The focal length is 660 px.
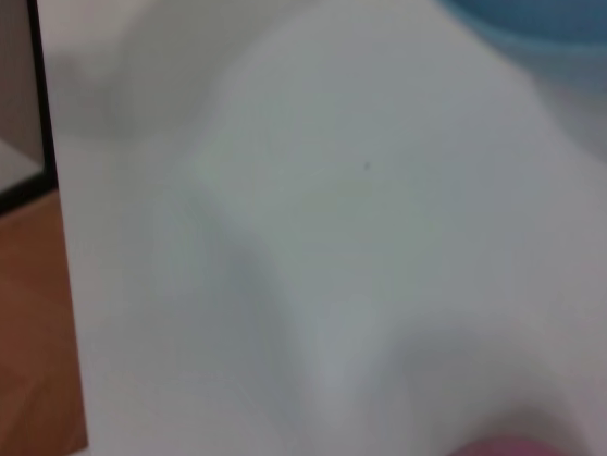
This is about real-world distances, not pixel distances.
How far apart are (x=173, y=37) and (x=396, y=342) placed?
222mm

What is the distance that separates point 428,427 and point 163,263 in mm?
144

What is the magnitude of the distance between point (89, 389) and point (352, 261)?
13.3cm

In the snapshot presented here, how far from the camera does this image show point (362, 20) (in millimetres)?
331

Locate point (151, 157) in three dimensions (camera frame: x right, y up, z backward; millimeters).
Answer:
(-79, 37, -344)

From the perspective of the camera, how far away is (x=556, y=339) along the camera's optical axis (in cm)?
23.7

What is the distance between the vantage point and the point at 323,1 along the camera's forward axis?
0.35m

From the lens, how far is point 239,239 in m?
0.30

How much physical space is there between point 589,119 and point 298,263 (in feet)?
0.44

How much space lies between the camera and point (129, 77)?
0.38 m

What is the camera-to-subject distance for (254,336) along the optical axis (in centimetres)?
28.1

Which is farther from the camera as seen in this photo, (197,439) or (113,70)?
(113,70)

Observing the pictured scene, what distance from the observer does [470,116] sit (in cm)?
28.6

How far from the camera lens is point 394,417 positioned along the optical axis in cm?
24.7

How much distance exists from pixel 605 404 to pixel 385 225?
4.16 inches

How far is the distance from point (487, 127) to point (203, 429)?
173mm

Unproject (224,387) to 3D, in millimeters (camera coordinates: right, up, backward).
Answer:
(-33, -67, -277)

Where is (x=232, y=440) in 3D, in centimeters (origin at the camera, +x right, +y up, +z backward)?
(-2.8, -8.5, -26.7)

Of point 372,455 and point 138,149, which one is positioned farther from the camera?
point 138,149

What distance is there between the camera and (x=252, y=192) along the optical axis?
0.31 meters
